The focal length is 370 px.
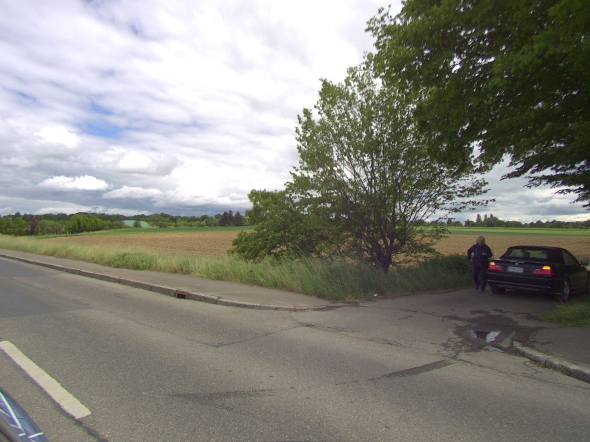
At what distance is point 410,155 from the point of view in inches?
501

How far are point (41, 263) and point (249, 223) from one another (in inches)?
373

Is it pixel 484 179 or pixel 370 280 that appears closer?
pixel 370 280

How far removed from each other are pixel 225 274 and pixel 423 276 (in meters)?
6.09

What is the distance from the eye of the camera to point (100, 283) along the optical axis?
11.1 meters

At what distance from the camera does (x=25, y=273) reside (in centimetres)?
1372

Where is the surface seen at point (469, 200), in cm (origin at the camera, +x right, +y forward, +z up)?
(667, 1394, 76)

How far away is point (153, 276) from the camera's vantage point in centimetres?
1145

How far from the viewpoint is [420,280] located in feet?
36.6

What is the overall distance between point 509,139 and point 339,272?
5696 mm

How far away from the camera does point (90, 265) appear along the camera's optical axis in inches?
618

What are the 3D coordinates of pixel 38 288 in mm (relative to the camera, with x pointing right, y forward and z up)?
(-7006, 10117, -1795)

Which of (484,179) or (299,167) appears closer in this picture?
(484,179)

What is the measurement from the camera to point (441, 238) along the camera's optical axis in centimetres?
1524

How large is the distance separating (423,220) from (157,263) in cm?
1013

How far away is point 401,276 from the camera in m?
11.0

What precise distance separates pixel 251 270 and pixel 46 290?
17.4 ft

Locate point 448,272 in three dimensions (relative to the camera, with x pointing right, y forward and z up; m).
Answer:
(5.36, 12.82, -1.75)

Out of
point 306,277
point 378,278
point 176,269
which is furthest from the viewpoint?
point 176,269

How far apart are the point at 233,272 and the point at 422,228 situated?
32.5ft

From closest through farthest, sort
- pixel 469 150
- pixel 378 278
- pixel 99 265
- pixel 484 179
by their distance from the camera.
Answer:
pixel 378 278 → pixel 469 150 → pixel 484 179 → pixel 99 265

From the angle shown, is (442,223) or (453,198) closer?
(442,223)

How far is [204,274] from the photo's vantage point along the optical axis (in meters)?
11.5
